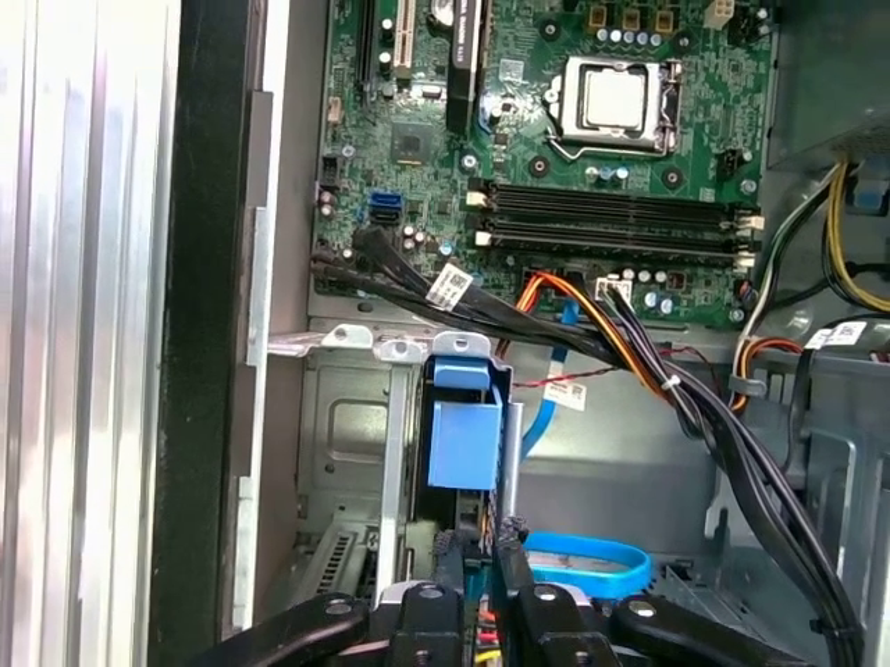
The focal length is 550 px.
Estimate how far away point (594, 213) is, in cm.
29.7
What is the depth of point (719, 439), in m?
0.24
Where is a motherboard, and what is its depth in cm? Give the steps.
Location: (576, 139)
Opposite edges: (323, 143), (760, 165)
Span in pixels = sqrt((760 - 323)^2 + (165 - 143)^2) = 438 px
Actual span ≈ 24.3 cm
Distance = focal length * actual span / span in pixels = 550 * 24.3 / 438 = 30.5 cm
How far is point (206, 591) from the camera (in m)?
0.15
